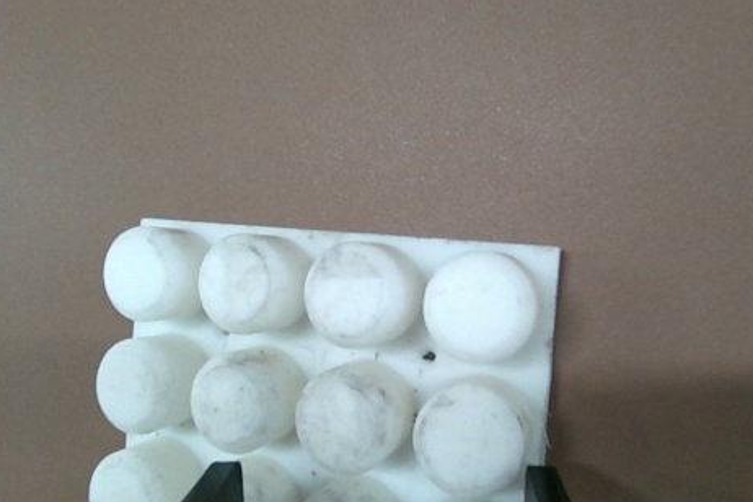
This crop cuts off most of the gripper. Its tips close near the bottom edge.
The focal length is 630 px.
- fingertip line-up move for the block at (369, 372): 4 millimeters to the left, 34 millimeters up
